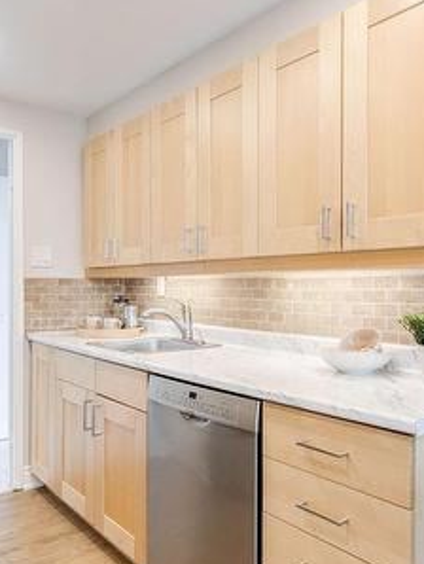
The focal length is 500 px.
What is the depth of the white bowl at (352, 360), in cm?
176.5
